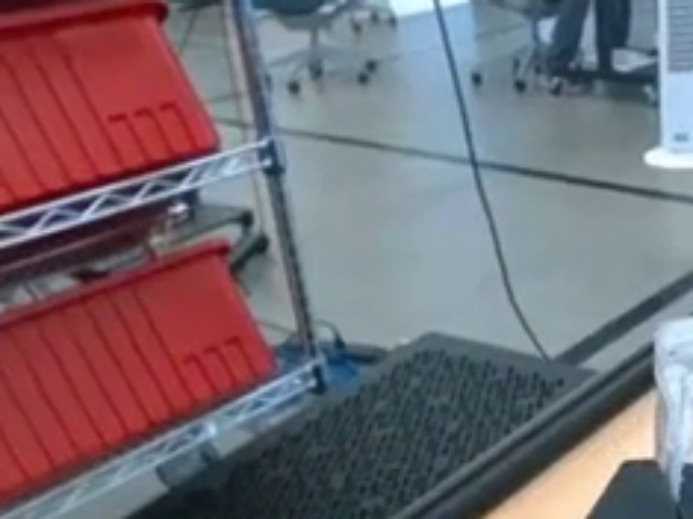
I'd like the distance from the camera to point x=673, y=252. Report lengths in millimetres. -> Somewhere near 2738 millimetres.
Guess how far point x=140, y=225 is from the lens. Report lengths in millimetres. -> Estimated at 1347 millimetres.
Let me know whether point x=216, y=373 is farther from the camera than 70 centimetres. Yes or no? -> yes
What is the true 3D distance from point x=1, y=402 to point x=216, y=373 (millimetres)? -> Somewhere around 266 millimetres.
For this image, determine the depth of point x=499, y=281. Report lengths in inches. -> I'd say 107.7 inches.
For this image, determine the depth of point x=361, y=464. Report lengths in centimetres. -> Around 85.8 centimetres.
